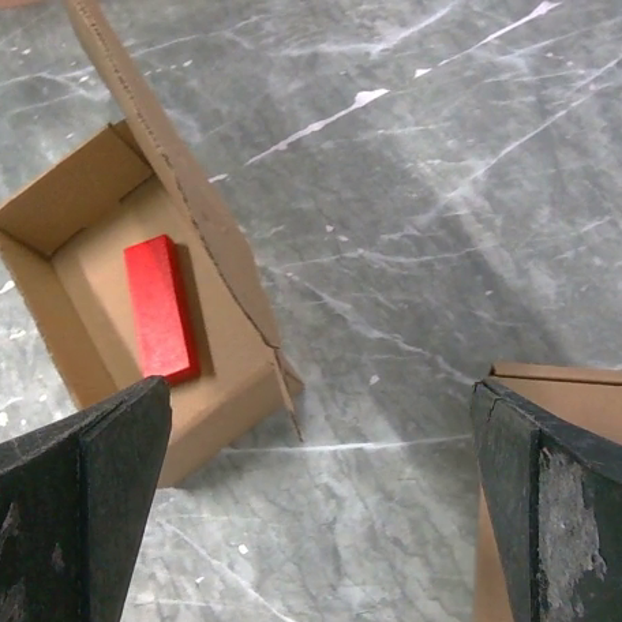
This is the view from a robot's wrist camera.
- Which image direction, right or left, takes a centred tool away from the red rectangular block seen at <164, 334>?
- Right.
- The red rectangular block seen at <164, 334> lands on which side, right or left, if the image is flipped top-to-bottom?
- Left.
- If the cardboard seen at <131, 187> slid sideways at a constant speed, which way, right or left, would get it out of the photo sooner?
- Left.
